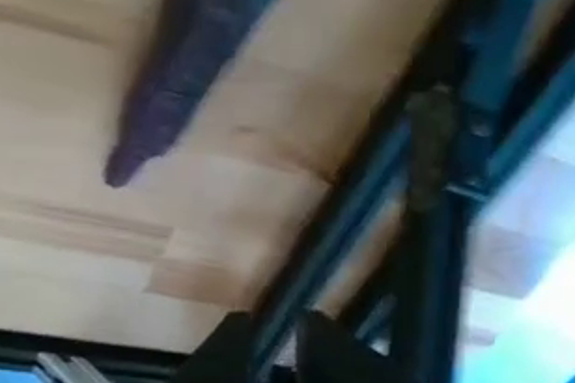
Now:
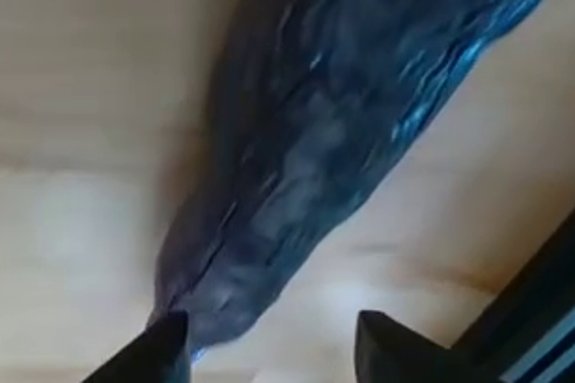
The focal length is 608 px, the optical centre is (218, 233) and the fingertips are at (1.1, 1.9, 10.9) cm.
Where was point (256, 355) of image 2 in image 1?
[172, 211]
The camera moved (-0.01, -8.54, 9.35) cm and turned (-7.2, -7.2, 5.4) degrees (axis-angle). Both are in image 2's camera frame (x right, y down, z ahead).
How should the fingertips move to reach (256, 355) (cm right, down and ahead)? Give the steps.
Match in image 1: (172, 211)
Lens distortion: small
Corrected for the turn = (172, 211) rotated by (7.2, 7.2, -5.4) degrees = (243, 135)
Shift in y = 135 − 355 = -220 px
Pixels from centre = 135 − 233 = -98 px
Depth = (focal length × move down − pixels from centre × move ahead) / shift = (608 × (-8.54) − (-98) × 9.35) / (-220) = (-5192.32 − (-916.3)) / (-220) = -4276.02 / (-220) = 19.4 cm
Right of the camera = (x − centre x) × depth / focal length = (256 − 218) × 19.4 / 608 = 1.2 cm
Down from the camera = (y − centre y) × depth / focal length = (355 − 233) × 19.4 / 608 = 3.9 cm
From the fingertips = (right, down, depth) − fingertips = (1.2, 3.9, 19.4) − (1.1, 1.9, 10.9) = (0.1, 2.0, 8.5) cm
Between the fingers? no
